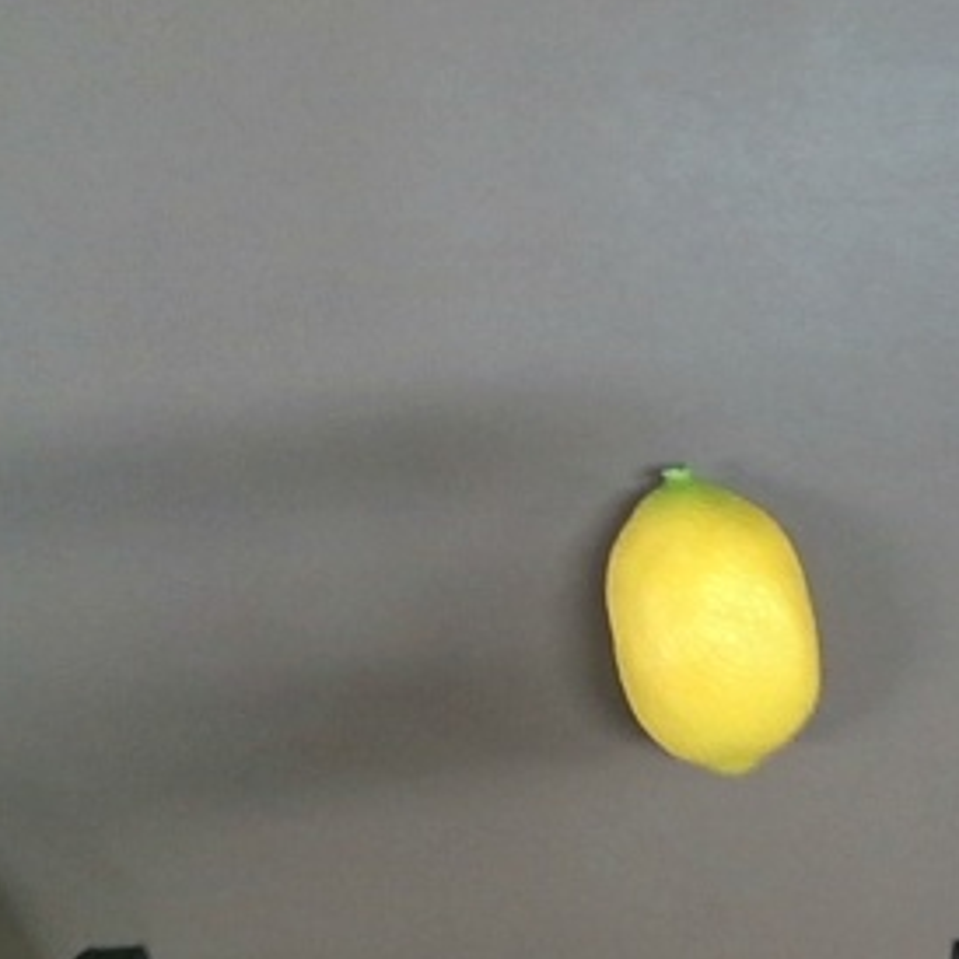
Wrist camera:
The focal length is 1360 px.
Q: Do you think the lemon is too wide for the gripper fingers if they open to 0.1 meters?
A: no
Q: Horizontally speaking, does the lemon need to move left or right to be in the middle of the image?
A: left
